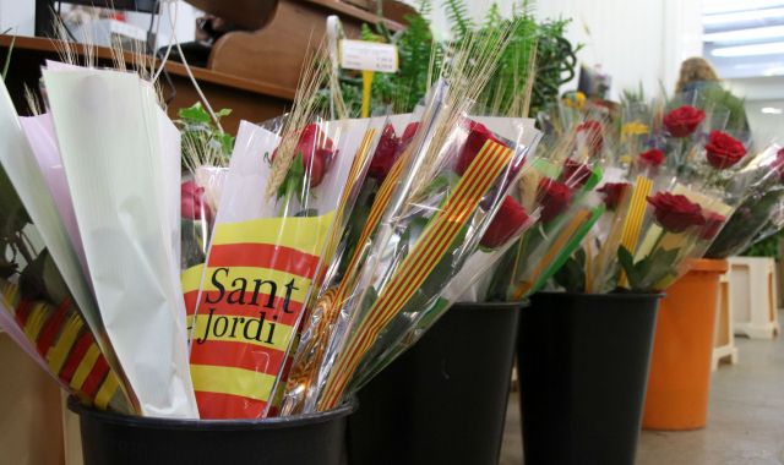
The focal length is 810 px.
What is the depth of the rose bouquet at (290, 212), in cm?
64.3
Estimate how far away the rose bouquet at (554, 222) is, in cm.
114.8
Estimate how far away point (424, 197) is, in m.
0.696
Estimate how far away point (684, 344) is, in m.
1.854
